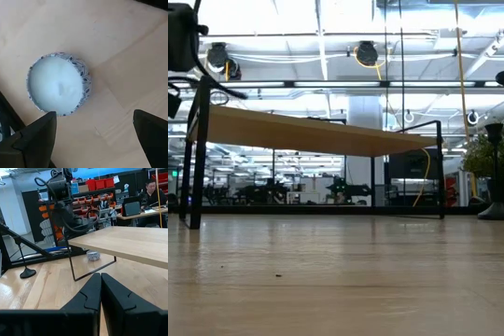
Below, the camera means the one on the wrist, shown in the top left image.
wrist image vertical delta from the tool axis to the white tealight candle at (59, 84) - 9 millimetres up
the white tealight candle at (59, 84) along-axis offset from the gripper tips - 41 millimetres
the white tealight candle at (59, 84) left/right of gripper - Left
